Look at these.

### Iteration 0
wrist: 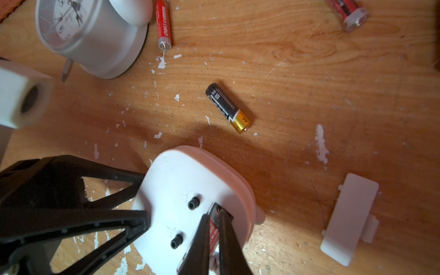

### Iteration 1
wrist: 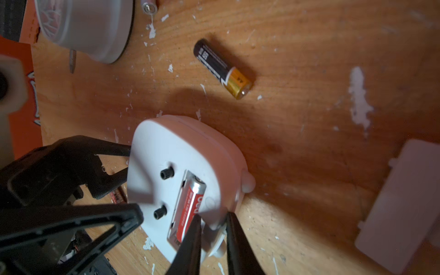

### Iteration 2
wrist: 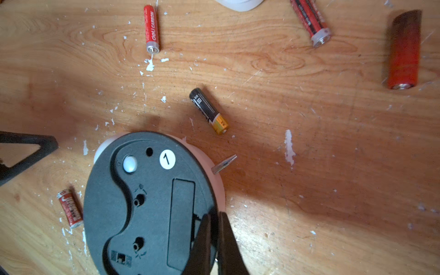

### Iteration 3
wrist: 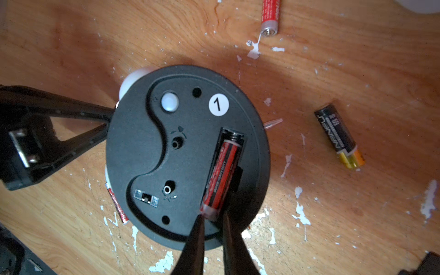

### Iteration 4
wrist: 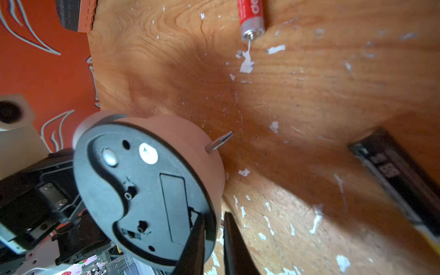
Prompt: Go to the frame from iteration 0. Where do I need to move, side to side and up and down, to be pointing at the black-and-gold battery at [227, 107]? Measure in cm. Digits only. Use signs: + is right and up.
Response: 0.9, 4.8

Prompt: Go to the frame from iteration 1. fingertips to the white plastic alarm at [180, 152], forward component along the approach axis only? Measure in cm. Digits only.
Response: 2.0

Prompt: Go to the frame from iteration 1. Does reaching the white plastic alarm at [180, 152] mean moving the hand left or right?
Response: left

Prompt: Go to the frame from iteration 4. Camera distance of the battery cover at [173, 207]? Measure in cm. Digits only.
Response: 10.1

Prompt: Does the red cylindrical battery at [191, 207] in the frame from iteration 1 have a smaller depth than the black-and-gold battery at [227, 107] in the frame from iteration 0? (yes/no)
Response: yes

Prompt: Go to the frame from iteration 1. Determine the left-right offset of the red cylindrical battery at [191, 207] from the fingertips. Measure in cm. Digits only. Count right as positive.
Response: -1.5

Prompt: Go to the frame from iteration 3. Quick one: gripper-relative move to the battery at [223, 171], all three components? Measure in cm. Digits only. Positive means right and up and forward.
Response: 0.4, 2.6, 1.4

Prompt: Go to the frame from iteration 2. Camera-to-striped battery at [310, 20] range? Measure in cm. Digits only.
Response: 12.4

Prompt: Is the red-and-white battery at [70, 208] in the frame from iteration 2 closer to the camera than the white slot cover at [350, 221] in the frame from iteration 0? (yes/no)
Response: no

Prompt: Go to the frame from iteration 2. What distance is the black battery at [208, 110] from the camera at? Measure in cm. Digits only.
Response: 14.5

